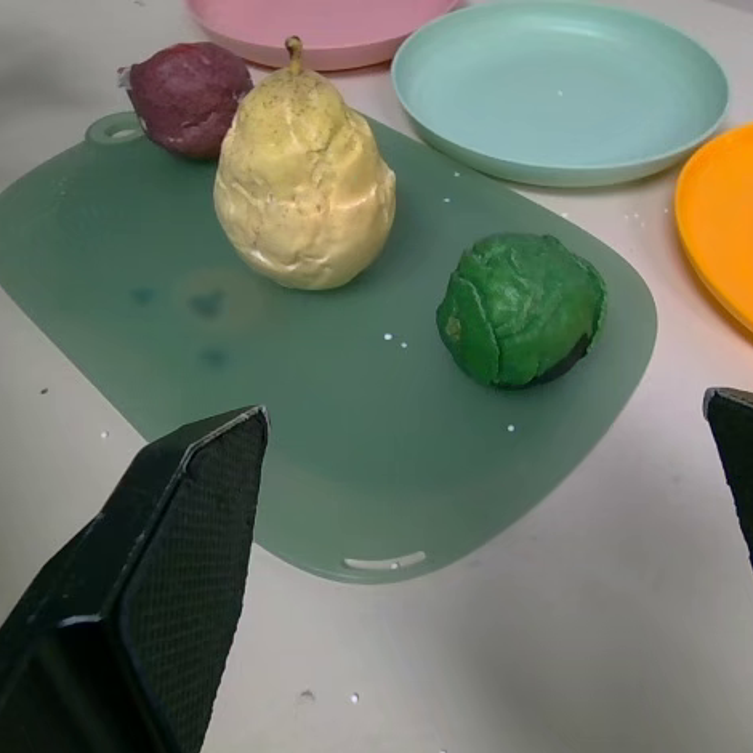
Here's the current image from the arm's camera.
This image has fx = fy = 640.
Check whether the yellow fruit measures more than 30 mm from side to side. Yes
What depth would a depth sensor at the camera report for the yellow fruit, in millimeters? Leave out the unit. 231
